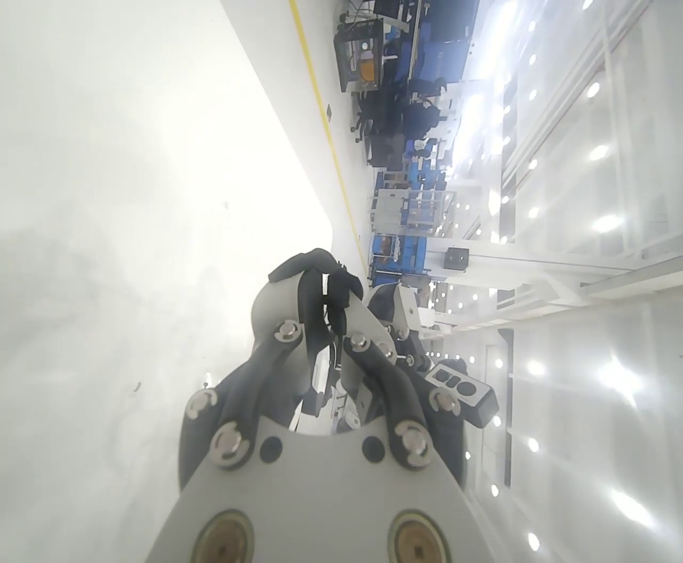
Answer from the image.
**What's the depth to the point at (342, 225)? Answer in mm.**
about 3366 mm

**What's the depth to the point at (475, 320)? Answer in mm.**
about 8100 mm

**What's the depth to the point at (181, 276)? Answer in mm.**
about 245 mm

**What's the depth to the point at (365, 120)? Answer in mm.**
about 3286 mm

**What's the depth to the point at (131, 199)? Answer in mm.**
about 191 mm

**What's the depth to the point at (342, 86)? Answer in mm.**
about 2548 mm

